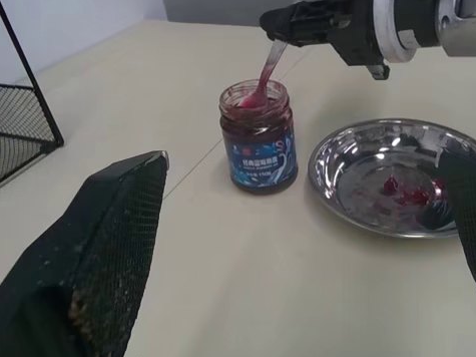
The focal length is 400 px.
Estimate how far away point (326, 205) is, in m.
0.274
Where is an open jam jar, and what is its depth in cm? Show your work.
Pixel: (257, 137)
Endpoints: (252, 81), (263, 192)
Size in the image = sqrt((263 - 252)^2 + (192 - 81)^2) = 112 px
Actual size: about 8.7 cm
Distance from the camera = focal length * actual size / size in the image = 400 * 8.7 / 112 = 31.1 cm
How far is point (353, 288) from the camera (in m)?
0.238
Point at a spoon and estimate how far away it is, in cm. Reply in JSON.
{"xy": [263, 74], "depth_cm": 30.4}
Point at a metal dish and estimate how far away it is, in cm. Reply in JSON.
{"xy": [391, 187], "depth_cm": 29.8}
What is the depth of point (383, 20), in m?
0.245
